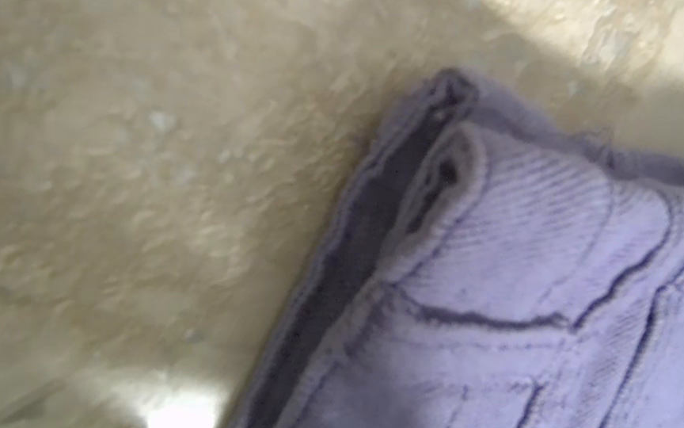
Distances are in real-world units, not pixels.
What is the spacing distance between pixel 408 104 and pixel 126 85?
0.146 ft

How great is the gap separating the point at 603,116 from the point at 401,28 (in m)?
0.058

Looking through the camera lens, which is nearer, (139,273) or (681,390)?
(139,273)

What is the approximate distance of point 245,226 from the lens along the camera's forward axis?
81mm

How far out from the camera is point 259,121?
7.9 centimetres

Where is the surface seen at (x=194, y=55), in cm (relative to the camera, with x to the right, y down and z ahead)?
(-2.0, -2.0, 7.2)

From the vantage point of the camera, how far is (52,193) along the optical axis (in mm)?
67

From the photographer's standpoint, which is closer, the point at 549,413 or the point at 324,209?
the point at 324,209

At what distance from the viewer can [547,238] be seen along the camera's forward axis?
9.6 cm

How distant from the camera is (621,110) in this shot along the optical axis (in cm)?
12.2

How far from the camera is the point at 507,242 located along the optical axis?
0.092m

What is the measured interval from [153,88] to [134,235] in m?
0.019

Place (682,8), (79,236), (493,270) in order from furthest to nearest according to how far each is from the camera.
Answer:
(682,8)
(493,270)
(79,236)

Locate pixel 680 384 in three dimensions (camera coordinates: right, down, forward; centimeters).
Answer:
(8.4, 4.0, 13.2)

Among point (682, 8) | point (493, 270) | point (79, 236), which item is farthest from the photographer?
point (682, 8)

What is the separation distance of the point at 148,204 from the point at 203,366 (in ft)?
0.084

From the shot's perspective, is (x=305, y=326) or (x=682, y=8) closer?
(x=305, y=326)

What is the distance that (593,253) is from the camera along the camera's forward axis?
4.13 inches

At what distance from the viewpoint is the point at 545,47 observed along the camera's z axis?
106 mm

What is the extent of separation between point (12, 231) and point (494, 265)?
0.073m

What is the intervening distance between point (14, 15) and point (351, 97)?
1.80 inches

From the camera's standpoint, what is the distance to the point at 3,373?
0.225 ft

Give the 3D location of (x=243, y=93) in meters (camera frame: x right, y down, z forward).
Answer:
(-0.014, -0.016, 0.077)
